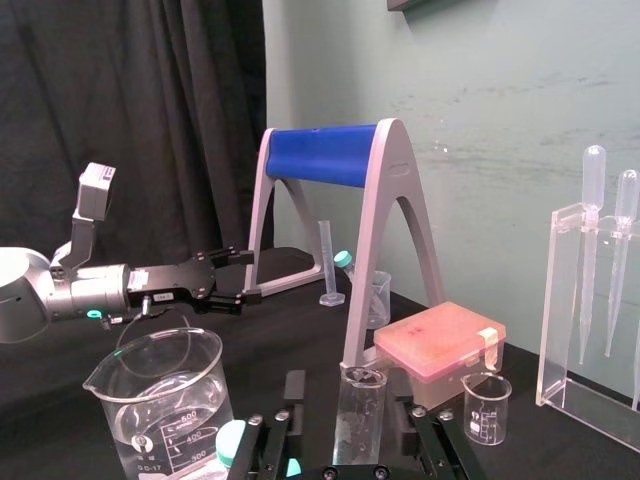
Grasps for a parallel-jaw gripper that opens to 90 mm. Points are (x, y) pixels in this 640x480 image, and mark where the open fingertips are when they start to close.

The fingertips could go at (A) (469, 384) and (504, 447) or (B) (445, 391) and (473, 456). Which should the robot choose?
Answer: A

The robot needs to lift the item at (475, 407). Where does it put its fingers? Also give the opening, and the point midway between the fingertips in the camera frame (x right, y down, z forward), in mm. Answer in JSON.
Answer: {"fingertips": [[449, 406], [523, 419]], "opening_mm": 61, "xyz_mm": [143, 148, 348]}

